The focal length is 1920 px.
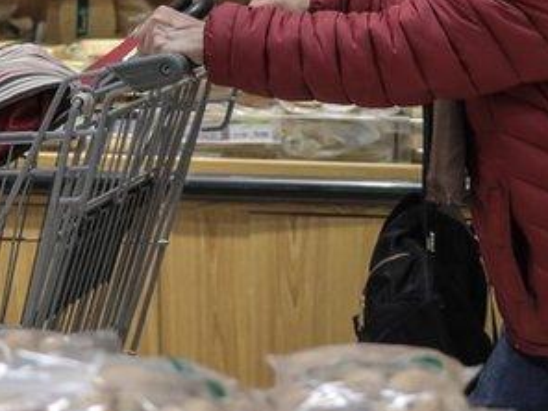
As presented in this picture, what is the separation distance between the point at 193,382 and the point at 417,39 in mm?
1066

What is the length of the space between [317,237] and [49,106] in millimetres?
1544

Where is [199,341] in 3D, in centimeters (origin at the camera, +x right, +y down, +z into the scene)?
(-16, 28, 406)

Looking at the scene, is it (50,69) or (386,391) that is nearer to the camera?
(386,391)

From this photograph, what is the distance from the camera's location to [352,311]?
3961 mm

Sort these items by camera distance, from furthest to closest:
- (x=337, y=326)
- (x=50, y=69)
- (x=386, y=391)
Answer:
1. (x=337, y=326)
2. (x=50, y=69)
3. (x=386, y=391)

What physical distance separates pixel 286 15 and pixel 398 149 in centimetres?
143

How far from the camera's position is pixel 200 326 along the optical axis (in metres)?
4.06

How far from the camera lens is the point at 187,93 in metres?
2.56

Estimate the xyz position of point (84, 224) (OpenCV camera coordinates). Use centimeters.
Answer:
(-24, 2, 245)

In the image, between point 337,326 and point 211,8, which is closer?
point 211,8

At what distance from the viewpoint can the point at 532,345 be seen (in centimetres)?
278

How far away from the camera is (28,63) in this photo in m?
2.59

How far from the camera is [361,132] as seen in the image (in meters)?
3.99

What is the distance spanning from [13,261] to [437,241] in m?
0.85

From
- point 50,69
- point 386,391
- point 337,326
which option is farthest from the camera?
point 337,326

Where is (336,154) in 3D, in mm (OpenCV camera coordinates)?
(130, -106, 4007)

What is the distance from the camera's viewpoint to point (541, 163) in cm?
269

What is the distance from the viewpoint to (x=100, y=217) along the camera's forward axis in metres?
2.49

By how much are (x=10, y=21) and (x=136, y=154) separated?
2.34 m

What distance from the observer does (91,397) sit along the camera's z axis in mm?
1510

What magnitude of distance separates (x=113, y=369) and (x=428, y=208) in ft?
5.11
